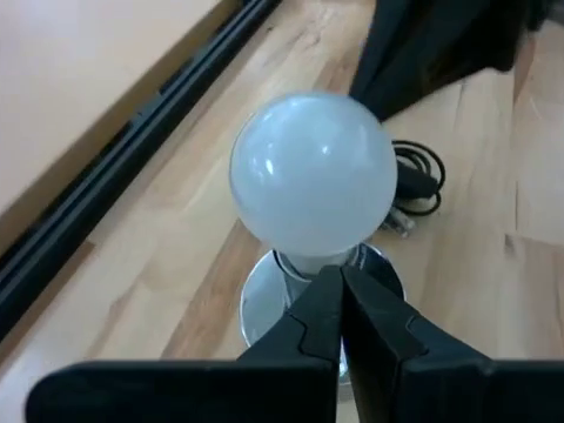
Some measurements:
the surface at (24, 321) vs the bulb at (314, 176) farther: the surface at (24, 321)
camera-nearest of the surface at (369, 61) and the surface at (517, 101): the surface at (369, 61)
range delta the surface at (396, 56) minus the surface at (267, 123): 3 cm
the surface at (395, 80) distance from lens: 16 cm
the surface at (347, 377) observed depth: 20 cm
